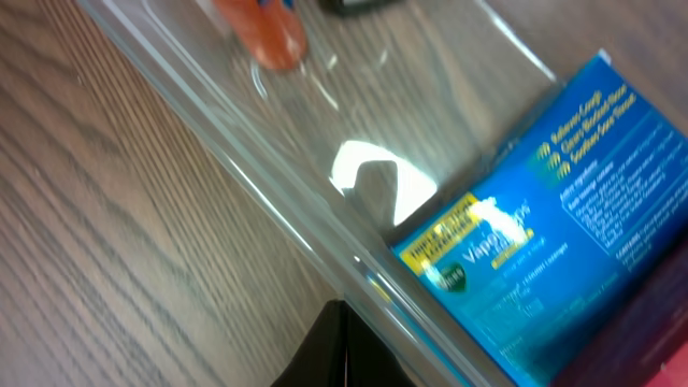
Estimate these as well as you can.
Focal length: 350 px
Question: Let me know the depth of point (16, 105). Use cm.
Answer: Looks like 17.8 cm.

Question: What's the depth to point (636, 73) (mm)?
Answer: Somewhere near 164 mm.

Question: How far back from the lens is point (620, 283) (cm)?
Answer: Estimated at 11.8 cm.

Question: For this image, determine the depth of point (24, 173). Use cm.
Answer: The camera is 17.6 cm from point (24, 173).

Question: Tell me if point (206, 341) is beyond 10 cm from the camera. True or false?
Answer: True.

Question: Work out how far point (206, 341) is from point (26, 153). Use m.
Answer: Straight line: 0.134 m.

